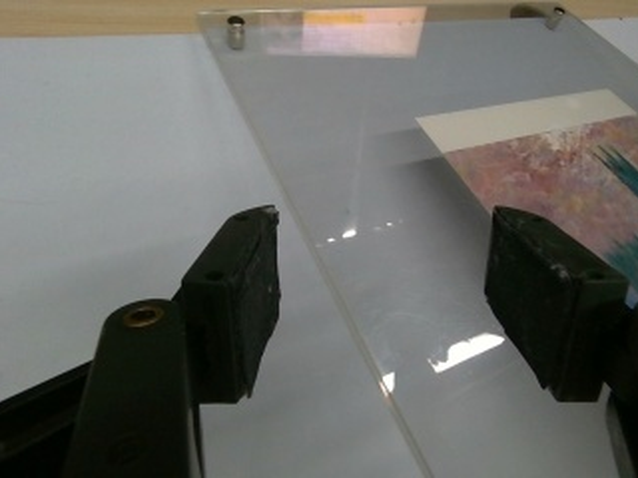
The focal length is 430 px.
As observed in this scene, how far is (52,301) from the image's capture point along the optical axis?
140mm

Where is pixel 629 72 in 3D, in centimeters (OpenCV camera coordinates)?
(21.6, -11.6, 28.2)

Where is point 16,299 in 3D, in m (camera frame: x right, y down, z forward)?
(-0.091, 0.018, 0.139)

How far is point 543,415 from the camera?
157 mm

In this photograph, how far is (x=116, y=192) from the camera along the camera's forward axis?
0.16 m

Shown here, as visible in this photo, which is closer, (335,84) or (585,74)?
(335,84)

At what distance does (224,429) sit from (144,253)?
6.4 cm

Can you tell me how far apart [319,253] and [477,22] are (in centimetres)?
19.9

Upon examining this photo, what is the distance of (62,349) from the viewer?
135mm

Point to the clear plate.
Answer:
(381, 150)

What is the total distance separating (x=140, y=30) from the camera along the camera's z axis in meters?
0.21

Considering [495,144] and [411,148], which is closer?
[495,144]

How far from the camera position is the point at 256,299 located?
3.41 inches

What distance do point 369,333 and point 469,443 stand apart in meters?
0.05

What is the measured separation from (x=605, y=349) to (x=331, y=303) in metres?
0.10

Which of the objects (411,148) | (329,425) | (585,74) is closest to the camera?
(329,425)

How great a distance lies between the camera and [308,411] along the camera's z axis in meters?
0.14

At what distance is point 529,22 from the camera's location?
0.915ft
